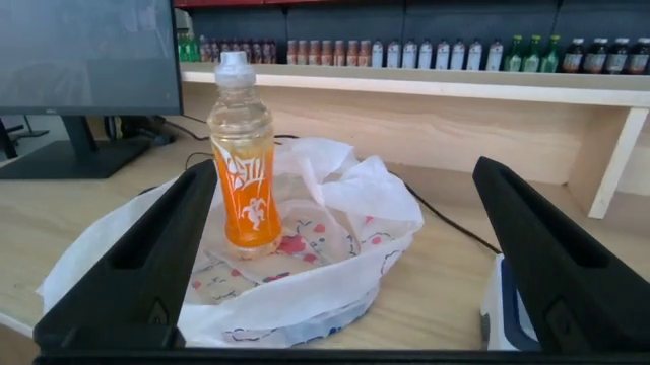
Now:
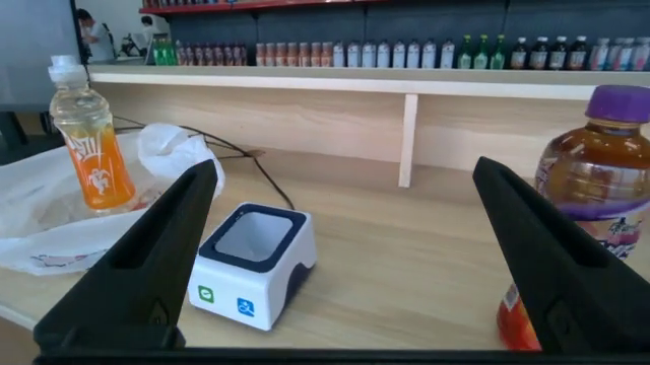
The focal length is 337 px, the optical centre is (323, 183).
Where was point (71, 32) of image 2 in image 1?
[166, 26]
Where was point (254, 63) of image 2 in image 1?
[284, 61]
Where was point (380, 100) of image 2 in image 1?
[550, 111]
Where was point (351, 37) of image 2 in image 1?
[389, 35]
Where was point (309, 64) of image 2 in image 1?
[344, 63]
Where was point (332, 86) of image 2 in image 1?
[527, 95]
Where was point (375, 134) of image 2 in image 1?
[532, 149]
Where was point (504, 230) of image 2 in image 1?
on the gripper
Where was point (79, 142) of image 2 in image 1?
[242, 165]
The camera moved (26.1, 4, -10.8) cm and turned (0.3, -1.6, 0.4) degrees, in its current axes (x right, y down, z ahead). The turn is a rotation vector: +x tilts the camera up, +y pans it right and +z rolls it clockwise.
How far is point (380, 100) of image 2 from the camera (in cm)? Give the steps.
Same point in image 1: (550, 111)
Lens distortion: small
With the camera's turn undone = (550, 111) rotated by (-0.3, 1.6, -0.4) degrees = (563, 110)
Parallax in x = 563 - 380 = 183 px
Pixels from centre = 563 - 323 = 240 px
Depth = (focal length * move right - pixels from centre * move ahead) / parallax = (337 * 26.1 - 240 * (-10.8)) / 183 = (8795.7 - (-2592)) / 183 = 11387.7 / 183 = 62.2 cm
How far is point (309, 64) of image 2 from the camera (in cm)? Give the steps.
Same point in image 1: (344, 63)
Lens distortion: small
With the camera's turn undone = (344, 63) rotated by (-0.3, 1.6, -0.4) degrees = (353, 65)
Parallax in x = 353 - 309 = 44 px
Pixels from centre = 353 - 323 = 30 px
Depth = (focal length * move right - pixels from centre * move ahead) / parallax = (337 * 26.1 - 30 * (-10.8)) / 44 = (8795.7 - (-324)) / 44 = 9119.7 / 44 = 207.3 cm
